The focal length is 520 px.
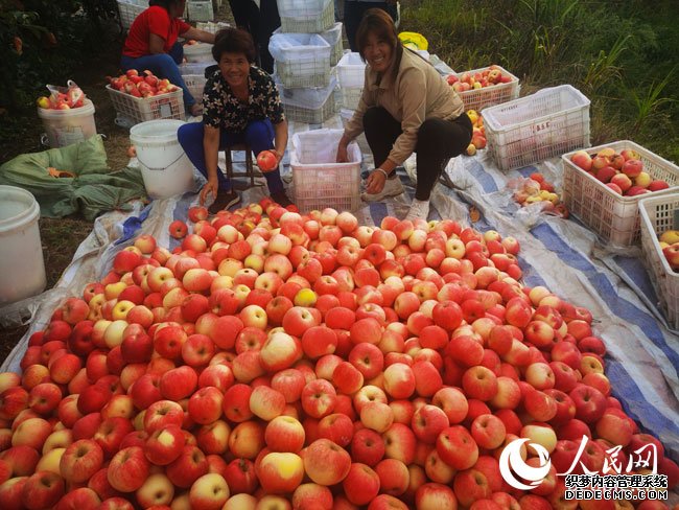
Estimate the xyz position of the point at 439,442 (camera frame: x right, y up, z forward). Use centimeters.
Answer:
(32, -60, 167)

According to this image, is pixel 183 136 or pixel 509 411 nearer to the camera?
pixel 509 411

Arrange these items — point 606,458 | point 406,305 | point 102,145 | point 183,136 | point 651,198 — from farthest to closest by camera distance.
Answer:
point 102,145 → point 183,136 → point 651,198 → point 406,305 → point 606,458

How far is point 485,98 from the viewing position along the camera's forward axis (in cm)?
509

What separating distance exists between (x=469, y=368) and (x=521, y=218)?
1932mm

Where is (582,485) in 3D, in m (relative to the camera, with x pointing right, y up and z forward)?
(0.79, -0.75, 1.71)

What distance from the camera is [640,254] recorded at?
311 cm

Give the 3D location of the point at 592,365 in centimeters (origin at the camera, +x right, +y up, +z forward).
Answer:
(111, -48, 229)

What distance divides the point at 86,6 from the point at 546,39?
6.49 meters

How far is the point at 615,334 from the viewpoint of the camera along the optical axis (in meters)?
2.58

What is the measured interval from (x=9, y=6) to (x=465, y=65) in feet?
17.0

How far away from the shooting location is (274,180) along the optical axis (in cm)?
380

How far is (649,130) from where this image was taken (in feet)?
18.9

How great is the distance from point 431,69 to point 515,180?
43.0 inches

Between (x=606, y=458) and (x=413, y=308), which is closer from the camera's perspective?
(x=606, y=458)

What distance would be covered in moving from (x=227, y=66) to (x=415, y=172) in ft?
5.74

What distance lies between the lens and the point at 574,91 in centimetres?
437

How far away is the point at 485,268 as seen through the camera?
2.70 m

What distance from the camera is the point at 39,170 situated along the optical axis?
13.5ft

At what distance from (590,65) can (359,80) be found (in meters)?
3.08

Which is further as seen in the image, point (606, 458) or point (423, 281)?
point (423, 281)

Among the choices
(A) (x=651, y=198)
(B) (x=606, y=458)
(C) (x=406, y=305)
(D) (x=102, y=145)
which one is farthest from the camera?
(D) (x=102, y=145)

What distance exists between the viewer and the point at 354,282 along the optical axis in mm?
2523
